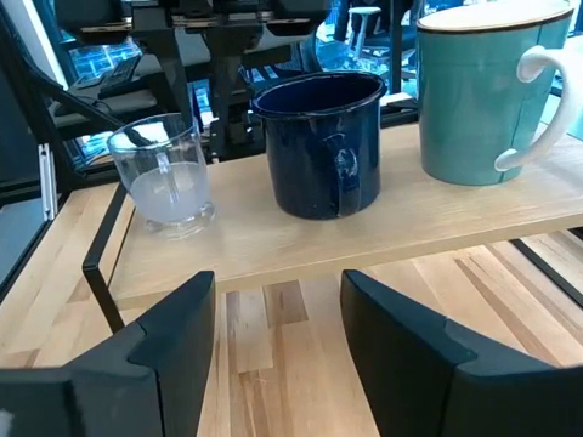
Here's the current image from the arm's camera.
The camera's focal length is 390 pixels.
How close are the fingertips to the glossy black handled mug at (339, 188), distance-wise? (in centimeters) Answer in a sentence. The glossy black handled mug at (339, 188) sits 17.9 cm from the gripper's fingertips.
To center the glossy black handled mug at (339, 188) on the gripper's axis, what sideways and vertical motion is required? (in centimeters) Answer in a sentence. The alignment correction needed for the glossy black handled mug at (339, 188) in the end effector's frame is 5.5 cm to the right and 2.1 cm down.
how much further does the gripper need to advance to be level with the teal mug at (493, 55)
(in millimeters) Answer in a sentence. Only counting the approach direction, the teal mug at (493, 55) is forward of the fingertip plane by 176 mm.
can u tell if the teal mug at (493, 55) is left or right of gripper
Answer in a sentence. To center on the teal mug at (493, 55), the arm must translate right.
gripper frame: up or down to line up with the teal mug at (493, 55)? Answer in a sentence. In gripper coordinates, the vertical direction toward the teal mug at (493, 55) is up.
